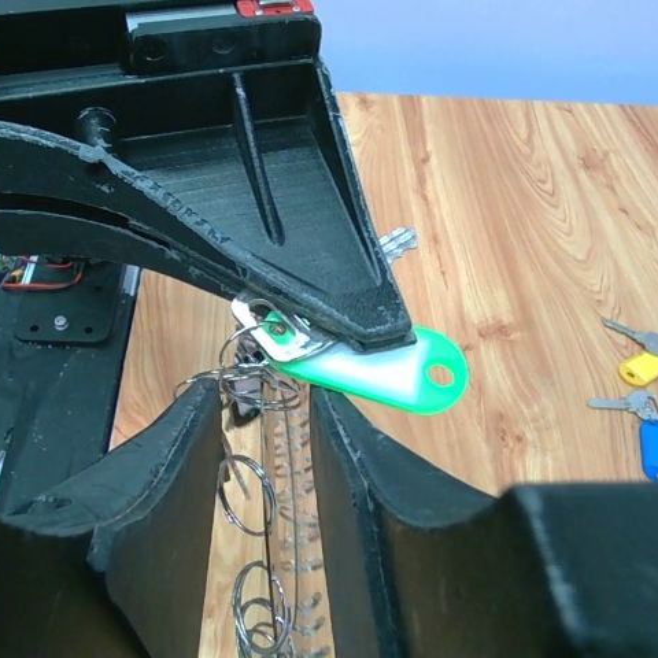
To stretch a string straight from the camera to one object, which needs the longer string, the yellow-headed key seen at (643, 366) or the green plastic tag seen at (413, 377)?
The yellow-headed key
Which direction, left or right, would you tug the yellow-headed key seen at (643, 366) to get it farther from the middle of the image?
Right
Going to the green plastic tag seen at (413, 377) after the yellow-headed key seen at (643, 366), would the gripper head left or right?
Left
